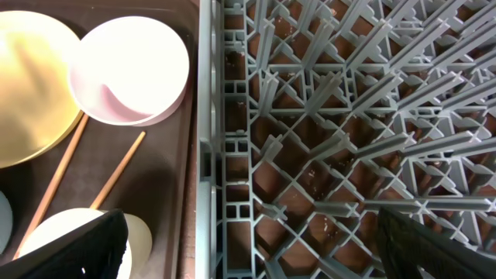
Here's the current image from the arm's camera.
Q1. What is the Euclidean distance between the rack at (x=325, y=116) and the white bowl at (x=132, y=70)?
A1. 22.9 centimeters.

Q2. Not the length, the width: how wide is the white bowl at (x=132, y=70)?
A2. 11.8 centimeters.

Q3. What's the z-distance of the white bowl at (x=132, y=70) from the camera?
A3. 29.2 centimeters.

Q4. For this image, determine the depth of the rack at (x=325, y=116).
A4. 28.8 centimeters.

